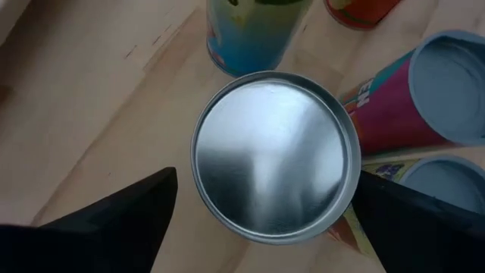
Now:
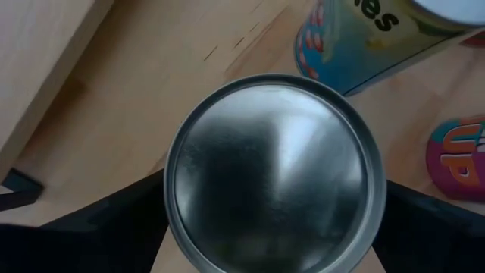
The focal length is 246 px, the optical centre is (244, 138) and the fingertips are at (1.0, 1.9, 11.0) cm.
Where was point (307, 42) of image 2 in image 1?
[208, 32]
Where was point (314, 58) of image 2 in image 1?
[214, 43]
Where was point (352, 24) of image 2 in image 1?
[220, 6]
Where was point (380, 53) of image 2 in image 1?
[244, 25]
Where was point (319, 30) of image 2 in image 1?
[209, 19]
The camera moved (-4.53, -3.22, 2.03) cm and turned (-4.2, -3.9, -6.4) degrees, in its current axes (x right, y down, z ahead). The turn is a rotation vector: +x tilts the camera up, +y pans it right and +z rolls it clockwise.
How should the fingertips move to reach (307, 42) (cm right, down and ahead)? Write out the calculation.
Same point in image 1: (208, 32)
Lens distortion: small
Corrected for the turn = (208, 32) rotated by (4.2, 3.9, 6.4) degrees = (237, 8)
Disparity in x = 237 - 307 = -70 px
Pixels from centre = 237 - 244 = -7 px
Depth = (focal length * move right - pixels from centre * move ahead) / disparity = (246 * (-4.53) - (-7) * 2.03) / (-70) = (-1114.38 - (-14.21)) / (-70) = -1100.17 / (-70) = 15.7 cm
Right of the camera = (x - centre x) * depth / focal length = (307 - 244) * 15.7 / 246 = 4.0 cm
Down from the camera = (y - centre y) * depth / focal length = (42 - 138) * 15.7 / 246 = -6.1 cm
Offset = (right, down, depth) - fingertips = (4.0, -6.1, 15.7) - (1.0, 1.9, 11.0) = (3.0, -8.0, 4.7) cm
Is that point where the fingertips would close? no
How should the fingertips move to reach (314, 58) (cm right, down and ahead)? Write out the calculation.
Same point in image 1: (214, 43)
Lens distortion: small
Corrected for the turn = (214, 43) rotated by (4.2, 3.9, 6.4) degrees = (242, 20)
Disparity in x = 242 - 314 = -72 px
Pixels from centre = 242 - 244 = -2 px
Depth = (focal length * move right - pixels from centre * move ahead) / disparity = (246 * (-4.53) - (-2) * 2.03) / (-72) = (-1114.38 - (-4.06)) / (-72) = -1110.32 / (-72) = 15.4 cm
Right of the camera = (x - centre x) * depth / focal length = (314 - 244) * 15.4 / 246 = 4.4 cm
Down from the camera = (y - centre y) * depth / focal length = (58 - 138) * 15.4 / 246 = -5.0 cm
Offset = (right, down, depth) - fingertips = (4.4, -5.0, 15.4) - (1.0, 1.9, 11.0) = (3.4, -6.9, 4.4) cm
Is that point where the fingertips would close? no
